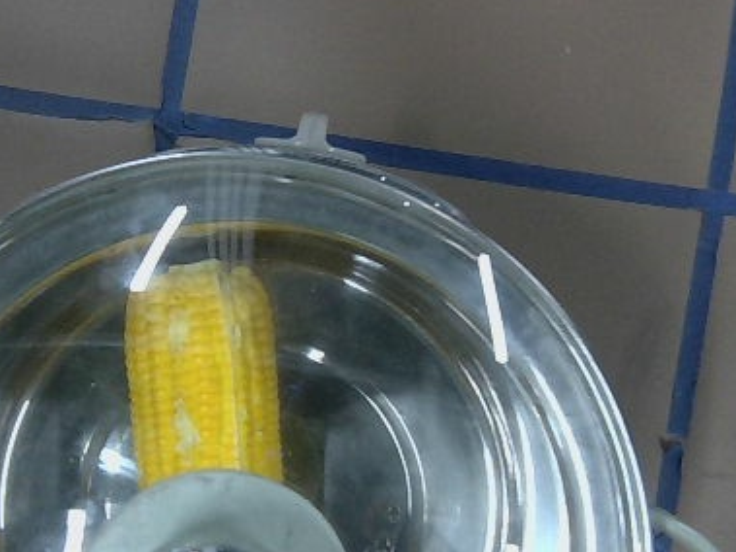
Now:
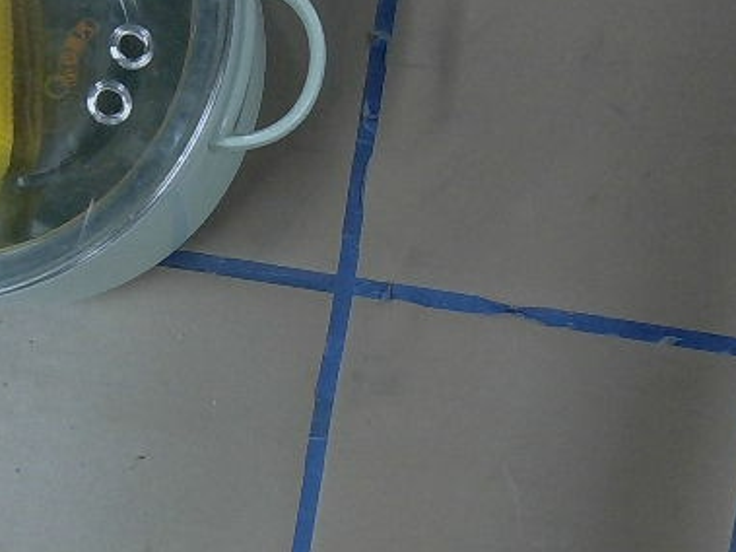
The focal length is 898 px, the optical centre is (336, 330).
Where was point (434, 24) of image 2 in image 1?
out of view
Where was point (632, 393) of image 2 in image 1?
out of view
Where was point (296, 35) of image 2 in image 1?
hidden
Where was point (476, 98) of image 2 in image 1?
out of view
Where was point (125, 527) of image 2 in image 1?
out of view
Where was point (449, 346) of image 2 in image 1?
out of view
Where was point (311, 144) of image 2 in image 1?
out of view
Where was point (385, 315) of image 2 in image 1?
out of view
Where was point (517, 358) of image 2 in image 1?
out of view
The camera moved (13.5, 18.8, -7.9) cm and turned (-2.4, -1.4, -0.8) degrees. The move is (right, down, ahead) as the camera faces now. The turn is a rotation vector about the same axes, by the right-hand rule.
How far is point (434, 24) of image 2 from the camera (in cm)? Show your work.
Same point in image 1: out of view, so can't triangulate
Depth by eye: about 47.0 cm
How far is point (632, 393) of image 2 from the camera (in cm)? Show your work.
Same point in image 1: out of view, so can't triangulate
Depth by eye: about 48.3 cm
